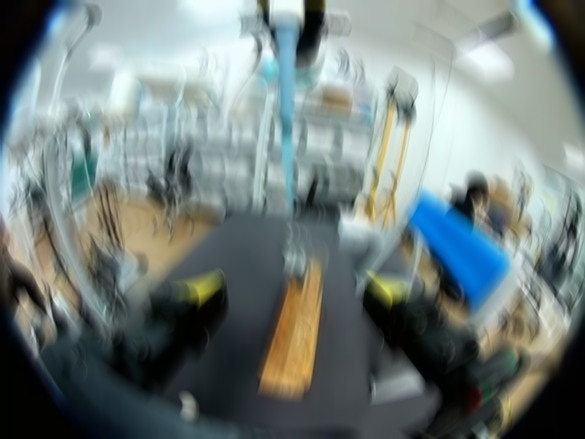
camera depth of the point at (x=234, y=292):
38.7 centimeters.
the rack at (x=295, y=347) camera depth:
21.0 centimeters.
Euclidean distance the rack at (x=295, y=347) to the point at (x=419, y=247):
36.0 centimeters.
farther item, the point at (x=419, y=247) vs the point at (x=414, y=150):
The point at (x=414, y=150).
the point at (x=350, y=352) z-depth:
27.8 centimeters.
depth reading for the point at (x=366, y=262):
55.5 centimeters.
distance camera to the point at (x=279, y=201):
212.0 centimeters.
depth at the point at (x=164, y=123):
183.3 centimeters.
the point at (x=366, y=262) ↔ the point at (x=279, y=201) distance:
164.2 centimeters.
